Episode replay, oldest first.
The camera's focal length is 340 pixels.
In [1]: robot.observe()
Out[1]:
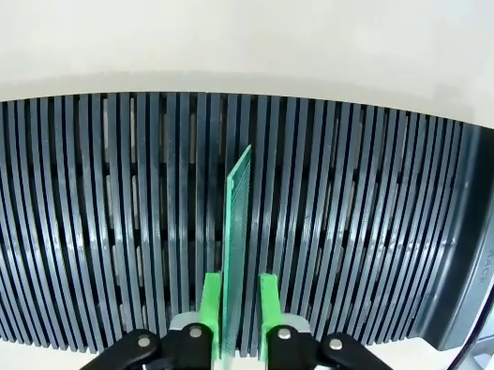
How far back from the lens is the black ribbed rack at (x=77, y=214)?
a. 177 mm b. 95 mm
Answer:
a
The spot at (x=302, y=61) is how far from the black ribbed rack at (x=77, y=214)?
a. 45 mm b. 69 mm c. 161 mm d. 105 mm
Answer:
c
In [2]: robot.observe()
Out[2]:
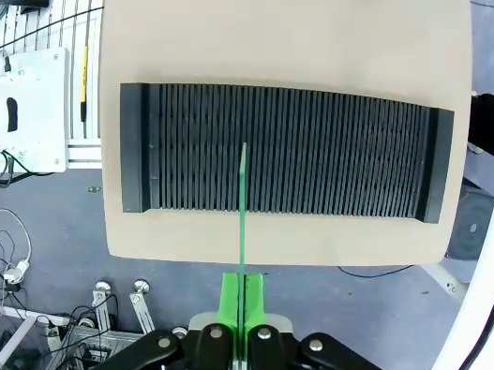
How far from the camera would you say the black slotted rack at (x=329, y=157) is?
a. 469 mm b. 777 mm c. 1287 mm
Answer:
a
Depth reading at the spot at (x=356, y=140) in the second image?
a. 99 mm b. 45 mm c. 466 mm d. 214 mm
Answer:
c
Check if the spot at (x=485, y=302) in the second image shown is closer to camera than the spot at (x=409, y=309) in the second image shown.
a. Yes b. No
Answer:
a
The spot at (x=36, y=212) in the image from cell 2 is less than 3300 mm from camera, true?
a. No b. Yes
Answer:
b
